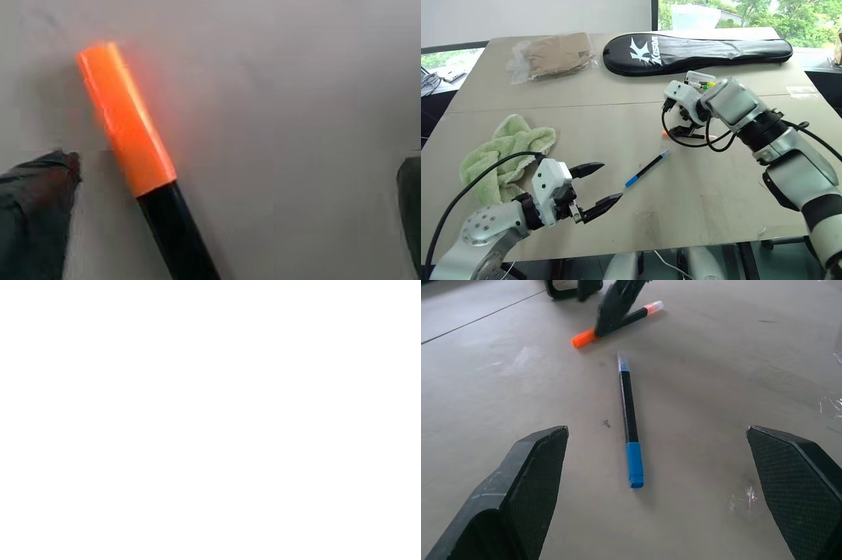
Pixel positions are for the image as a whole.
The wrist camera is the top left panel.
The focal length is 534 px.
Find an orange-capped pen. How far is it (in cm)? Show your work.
Location: (162, 196)
Edges: (163, 258), (204, 240)
Size in pixels = sqrt((204 - 163)**2 + (258 - 240)**2) = 45 px
Physical size ~ 1.0 cm
Depth = focal length * physical size / size in pixels = 534 * 1.0 / 45 = 11.9 cm
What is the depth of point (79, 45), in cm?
13.3
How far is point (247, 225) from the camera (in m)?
0.129
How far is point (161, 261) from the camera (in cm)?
12.7
